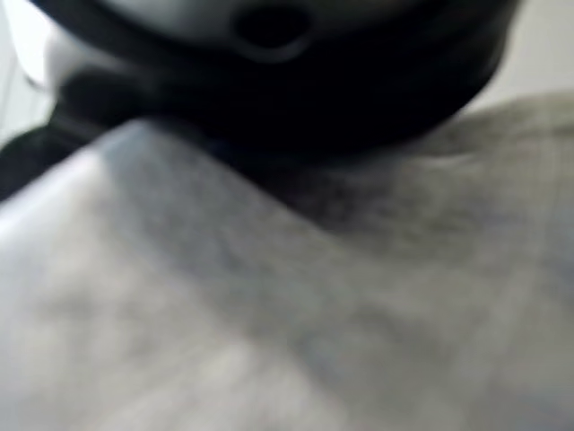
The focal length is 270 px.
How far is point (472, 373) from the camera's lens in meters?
0.049

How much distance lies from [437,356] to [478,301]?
0.016 m

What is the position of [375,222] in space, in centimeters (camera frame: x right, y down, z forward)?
(2.1, -0.1, 6.3)

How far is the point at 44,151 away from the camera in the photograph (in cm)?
7.4

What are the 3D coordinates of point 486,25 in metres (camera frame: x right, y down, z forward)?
(0.045, -0.045, 0.060)

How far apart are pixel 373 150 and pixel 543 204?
0.145 feet

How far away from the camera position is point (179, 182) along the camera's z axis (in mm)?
61

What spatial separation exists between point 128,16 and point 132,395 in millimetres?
72

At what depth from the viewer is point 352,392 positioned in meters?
0.045

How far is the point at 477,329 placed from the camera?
0.175ft

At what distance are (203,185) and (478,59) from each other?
73 mm

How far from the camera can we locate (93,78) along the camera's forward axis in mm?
64

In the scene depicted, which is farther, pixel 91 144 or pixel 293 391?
pixel 91 144

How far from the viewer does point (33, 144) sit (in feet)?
0.246

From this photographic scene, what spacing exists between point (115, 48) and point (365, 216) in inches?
2.64

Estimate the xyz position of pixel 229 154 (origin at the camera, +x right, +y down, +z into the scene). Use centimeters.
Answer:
(-1.6, -1.9, 7.5)

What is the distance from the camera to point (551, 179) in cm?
7.1

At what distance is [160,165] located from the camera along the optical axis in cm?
6.2

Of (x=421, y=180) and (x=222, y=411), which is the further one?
(x=421, y=180)
